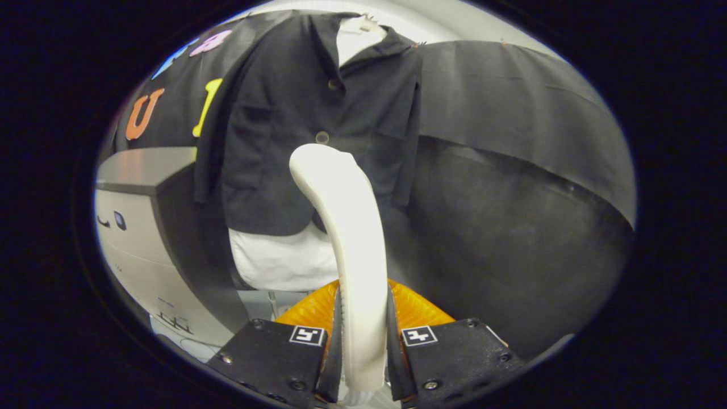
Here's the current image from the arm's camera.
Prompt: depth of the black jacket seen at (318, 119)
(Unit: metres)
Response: 0.20

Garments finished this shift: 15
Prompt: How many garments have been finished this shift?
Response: 15 garments

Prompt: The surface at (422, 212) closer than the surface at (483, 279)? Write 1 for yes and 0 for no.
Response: 0

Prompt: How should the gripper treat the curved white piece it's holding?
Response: Keep a steady, moderate grip.

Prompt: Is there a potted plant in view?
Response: No, there's no potted plant in view.

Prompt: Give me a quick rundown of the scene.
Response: A gripper is holding a curved white object in front of a dark jacket hung over a white garment. There's a light-coloured boxy machine on the left with colourful letters above it, and dark material covers the background.

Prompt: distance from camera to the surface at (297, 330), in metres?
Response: 0.06

